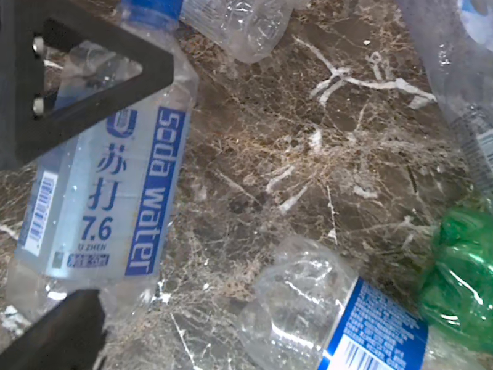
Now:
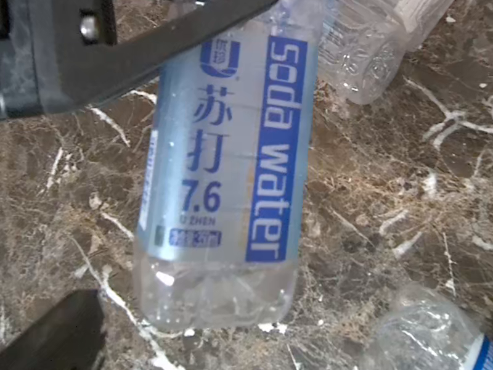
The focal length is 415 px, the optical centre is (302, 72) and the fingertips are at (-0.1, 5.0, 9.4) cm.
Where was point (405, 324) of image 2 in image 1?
[289, 277]
